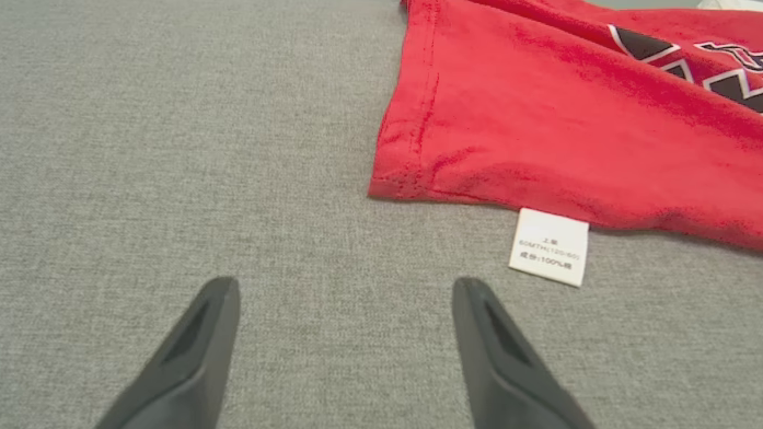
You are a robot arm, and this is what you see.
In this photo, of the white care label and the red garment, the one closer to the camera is the white care label.
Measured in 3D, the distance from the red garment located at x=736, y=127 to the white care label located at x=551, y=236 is 133 millimetres.
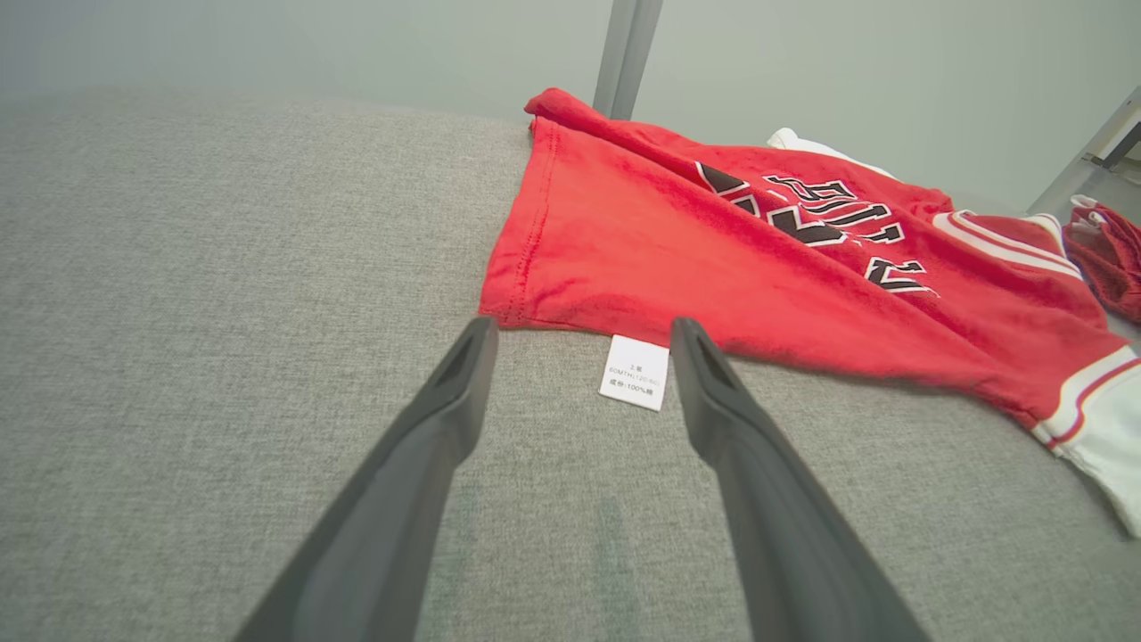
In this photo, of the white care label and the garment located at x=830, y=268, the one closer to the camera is the white care label.
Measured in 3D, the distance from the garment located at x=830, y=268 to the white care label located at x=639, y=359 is 141 millimetres.
